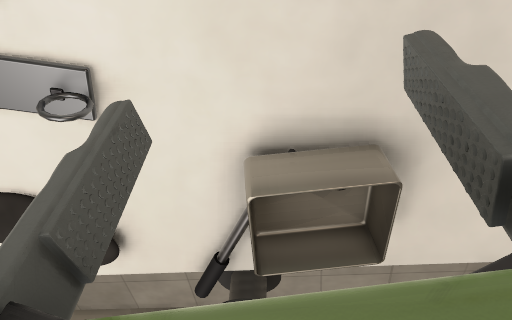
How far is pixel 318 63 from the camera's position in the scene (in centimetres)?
32.1

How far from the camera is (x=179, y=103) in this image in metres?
0.350

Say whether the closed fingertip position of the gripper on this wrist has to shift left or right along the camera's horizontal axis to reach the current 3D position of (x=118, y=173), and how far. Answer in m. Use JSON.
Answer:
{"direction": "left", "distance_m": 0.051}

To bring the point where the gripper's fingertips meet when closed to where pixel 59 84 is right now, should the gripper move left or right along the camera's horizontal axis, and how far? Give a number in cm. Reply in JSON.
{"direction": "left", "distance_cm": 18.1}

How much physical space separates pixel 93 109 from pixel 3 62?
0.081 metres

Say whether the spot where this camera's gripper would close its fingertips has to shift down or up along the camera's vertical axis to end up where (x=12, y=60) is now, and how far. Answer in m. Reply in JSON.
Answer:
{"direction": "up", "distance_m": 0.061}

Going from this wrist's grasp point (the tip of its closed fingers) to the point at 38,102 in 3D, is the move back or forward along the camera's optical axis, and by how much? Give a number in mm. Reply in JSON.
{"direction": "forward", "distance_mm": 175}

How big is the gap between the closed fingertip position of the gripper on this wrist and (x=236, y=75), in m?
0.194

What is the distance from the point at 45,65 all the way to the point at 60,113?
0.159 ft

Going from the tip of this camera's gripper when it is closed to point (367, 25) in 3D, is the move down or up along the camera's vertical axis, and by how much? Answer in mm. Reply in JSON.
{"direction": "up", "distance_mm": 84}

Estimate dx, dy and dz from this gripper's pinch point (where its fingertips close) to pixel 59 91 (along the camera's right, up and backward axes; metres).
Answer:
(-0.181, 0.036, -0.189)

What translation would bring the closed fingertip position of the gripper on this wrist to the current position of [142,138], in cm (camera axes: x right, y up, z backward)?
(-4.9, -1.7, -0.5)

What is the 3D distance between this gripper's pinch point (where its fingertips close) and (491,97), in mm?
78

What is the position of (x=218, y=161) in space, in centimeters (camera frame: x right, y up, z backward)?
(-4.0, -0.2, -39.3)

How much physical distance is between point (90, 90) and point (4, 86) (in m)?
0.078

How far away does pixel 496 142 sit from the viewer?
77 mm

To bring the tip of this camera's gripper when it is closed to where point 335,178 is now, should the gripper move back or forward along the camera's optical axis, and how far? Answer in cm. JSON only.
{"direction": "forward", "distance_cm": 18.7}

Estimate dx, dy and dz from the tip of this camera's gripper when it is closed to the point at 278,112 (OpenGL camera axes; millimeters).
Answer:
(18, 20, -209)

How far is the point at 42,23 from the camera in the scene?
1.008 feet

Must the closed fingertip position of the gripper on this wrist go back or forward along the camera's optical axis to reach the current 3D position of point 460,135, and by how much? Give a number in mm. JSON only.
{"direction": "back", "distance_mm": 51}
